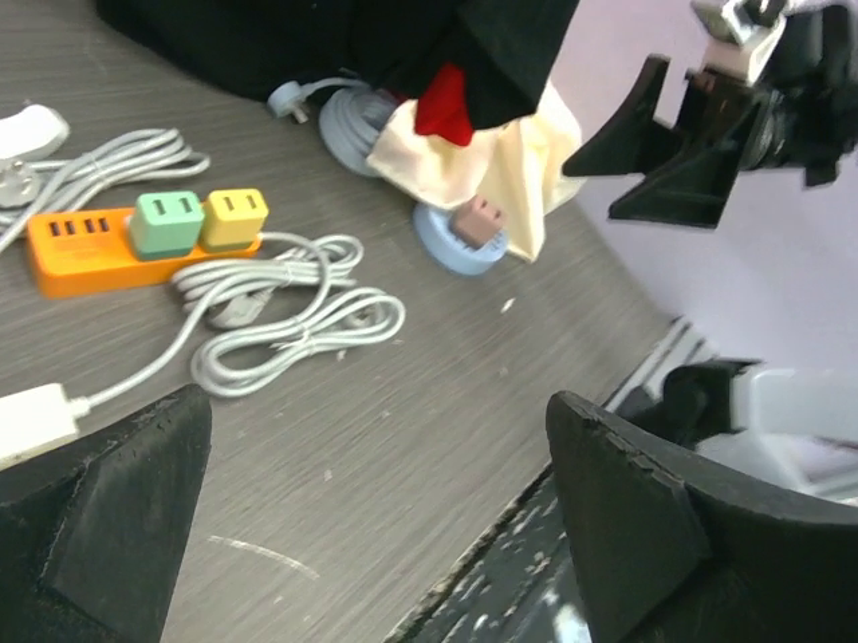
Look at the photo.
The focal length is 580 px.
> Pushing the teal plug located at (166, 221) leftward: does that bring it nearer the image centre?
No.
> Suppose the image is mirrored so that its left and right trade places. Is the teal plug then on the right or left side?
Right.
